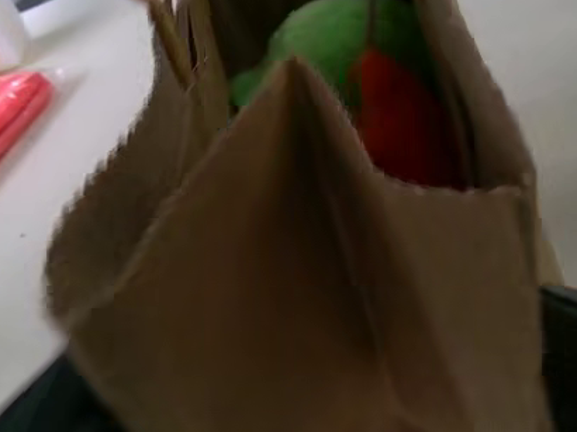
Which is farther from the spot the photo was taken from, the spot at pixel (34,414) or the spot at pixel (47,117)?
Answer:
The spot at pixel (47,117).
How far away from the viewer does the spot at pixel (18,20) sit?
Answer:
58.0 centimetres.
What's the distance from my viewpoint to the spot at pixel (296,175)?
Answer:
7.5 centimetres.
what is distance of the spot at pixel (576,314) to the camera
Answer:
7.4 centimetres.
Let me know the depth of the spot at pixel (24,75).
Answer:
46.4 centimetres.
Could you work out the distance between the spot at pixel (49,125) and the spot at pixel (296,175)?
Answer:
40.0 centimetres.
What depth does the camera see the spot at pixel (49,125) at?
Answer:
42.6 centimetres.
